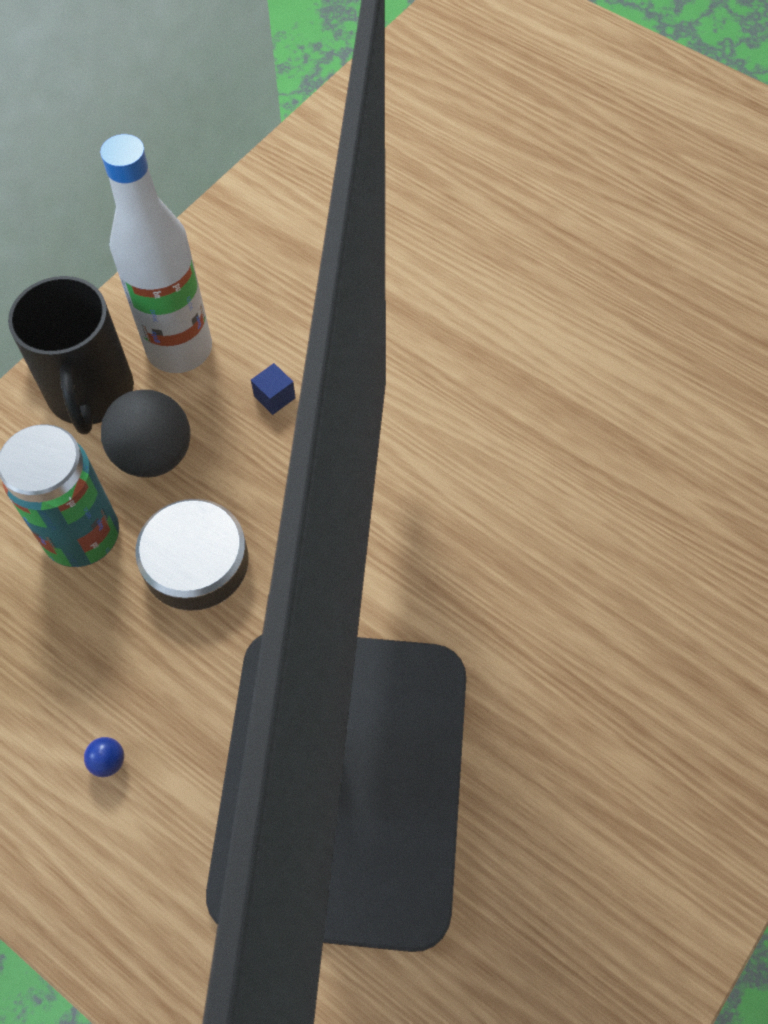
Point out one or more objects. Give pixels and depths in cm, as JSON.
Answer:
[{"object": "bottle", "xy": [154, 263], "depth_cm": 82.5}, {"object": "ball", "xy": [104, 757], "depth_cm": 76.5}]

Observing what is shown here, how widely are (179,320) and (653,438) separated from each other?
0.411 metres

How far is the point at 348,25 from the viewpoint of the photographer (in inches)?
94.59

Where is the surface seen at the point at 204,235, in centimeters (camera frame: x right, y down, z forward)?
(-17.1, -26.3, 102.2)

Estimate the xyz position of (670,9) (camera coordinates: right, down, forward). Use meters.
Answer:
(0.645, -1.132, 2.423)

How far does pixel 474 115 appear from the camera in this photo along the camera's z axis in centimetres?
109.4

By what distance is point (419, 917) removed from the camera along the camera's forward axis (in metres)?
0.732

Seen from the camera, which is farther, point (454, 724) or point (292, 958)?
point (454, 724)

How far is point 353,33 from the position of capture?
7.843ft

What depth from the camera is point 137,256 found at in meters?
0.820

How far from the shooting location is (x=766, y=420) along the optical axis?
0.925m

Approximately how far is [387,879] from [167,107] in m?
1.126

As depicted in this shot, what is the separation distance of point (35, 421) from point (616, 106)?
0.657 m

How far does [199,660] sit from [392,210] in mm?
479

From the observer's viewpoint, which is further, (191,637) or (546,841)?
(191,637)

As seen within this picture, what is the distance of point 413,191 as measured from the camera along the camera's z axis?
1047 millimetres

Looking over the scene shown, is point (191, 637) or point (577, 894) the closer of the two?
point (577, 894)

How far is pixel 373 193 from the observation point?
57.0 cm
